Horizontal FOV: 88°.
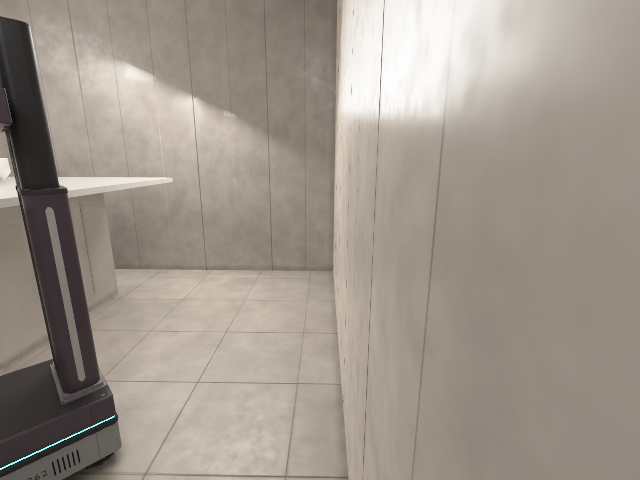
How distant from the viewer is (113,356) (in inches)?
66.66

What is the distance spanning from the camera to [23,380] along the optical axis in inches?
44.79

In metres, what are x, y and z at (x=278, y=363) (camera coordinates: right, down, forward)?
(-0.206, 0.613, 1.643)

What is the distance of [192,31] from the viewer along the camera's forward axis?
2.551 metres

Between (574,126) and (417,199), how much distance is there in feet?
0.613

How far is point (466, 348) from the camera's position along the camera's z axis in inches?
7.62

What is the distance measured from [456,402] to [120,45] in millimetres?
3309

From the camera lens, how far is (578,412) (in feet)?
0.356

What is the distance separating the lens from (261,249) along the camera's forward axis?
2960 millimetres

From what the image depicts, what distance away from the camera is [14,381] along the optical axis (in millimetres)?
1132

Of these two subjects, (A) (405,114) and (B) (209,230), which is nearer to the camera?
(A) (405,114)

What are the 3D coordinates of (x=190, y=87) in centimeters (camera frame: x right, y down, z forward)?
(-103.6, -122.0, 264.7)

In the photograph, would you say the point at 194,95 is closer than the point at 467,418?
No

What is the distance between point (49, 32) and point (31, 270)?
2032 millimetres

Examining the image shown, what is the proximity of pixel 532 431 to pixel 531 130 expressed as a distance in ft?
0.396

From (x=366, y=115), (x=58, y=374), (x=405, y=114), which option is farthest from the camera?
(x=58, y=374)

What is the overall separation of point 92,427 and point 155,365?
1.911ft

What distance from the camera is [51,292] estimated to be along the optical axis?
96.8 centimetres

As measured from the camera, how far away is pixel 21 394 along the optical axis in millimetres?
1070

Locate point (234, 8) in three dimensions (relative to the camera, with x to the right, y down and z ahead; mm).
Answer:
(-648, -1755, 2510)

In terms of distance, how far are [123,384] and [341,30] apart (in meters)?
2.053

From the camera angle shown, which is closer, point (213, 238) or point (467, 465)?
point (467, 465)

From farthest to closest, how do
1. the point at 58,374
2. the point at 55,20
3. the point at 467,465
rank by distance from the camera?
the point at 55,20, the point at 58,374, the point at 467,465
